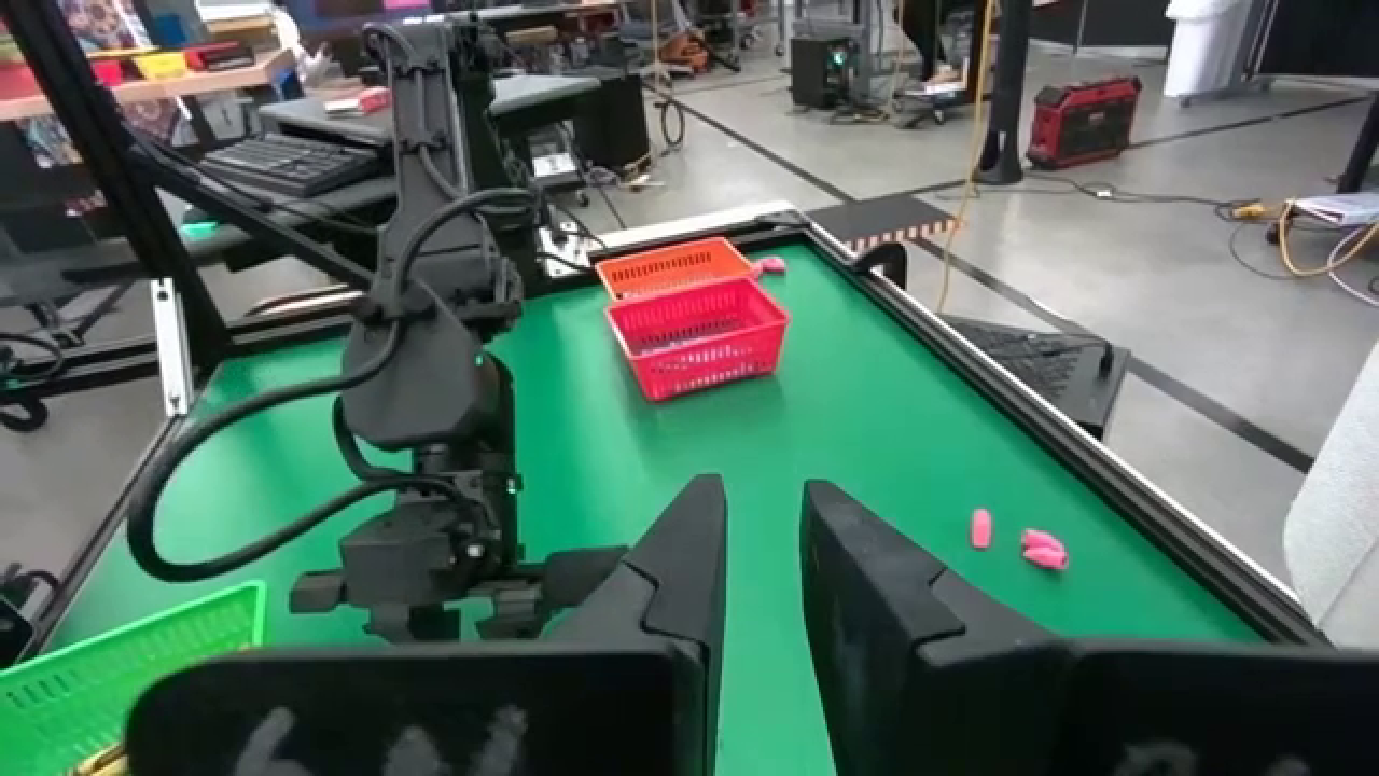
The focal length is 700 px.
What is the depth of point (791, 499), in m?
0.51
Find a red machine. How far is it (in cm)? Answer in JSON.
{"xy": [1084, 111], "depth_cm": 335.8}
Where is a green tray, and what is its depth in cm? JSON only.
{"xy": [70, 693], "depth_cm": 39.5}
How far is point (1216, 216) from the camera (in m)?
2.81
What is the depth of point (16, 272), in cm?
236.5
